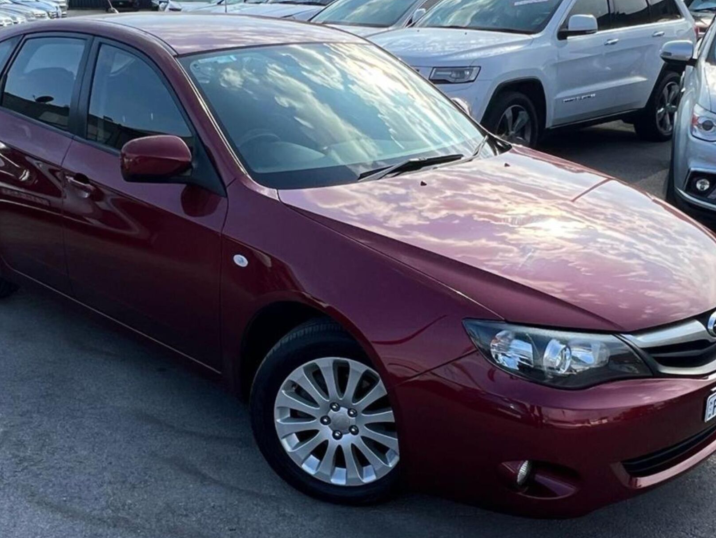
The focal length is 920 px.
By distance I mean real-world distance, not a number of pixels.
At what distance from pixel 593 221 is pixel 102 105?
2264mm

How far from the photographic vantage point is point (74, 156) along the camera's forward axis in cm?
422

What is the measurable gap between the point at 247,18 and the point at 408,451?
9.49ft

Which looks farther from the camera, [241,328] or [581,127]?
[581,127]

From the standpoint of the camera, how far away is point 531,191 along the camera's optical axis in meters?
3.85

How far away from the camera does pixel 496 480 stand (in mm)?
2945

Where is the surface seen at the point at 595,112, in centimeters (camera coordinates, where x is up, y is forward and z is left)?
(160, 940, -242)

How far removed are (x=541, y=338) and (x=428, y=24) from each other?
23.8 ft

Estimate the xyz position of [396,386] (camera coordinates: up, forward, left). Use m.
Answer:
(-0.38, 3.02, -0.13)

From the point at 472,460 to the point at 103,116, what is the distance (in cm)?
237

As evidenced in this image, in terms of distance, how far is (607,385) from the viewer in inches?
114

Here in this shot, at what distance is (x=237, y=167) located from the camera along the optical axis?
3605 mm

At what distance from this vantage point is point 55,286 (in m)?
4.53

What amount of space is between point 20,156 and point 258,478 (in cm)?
213

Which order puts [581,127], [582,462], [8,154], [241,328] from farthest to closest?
[581,127] → [8,154] → [241,328] → [582,462]

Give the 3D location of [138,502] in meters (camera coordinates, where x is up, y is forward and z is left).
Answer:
(-0.87, 3.42, 0.82)

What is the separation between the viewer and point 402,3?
11525 mm

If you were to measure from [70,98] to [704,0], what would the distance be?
15.1 m

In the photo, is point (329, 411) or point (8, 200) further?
point (8, 200)

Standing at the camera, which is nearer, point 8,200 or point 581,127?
point 8,200

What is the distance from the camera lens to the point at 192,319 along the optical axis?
146 inches

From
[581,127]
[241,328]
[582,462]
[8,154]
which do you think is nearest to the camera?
[582,462]

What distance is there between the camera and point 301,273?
3.24 metres
